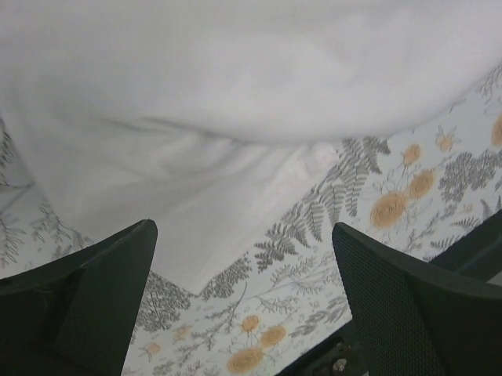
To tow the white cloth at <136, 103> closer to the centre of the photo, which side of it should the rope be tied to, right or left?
right
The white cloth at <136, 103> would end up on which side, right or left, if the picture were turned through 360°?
left
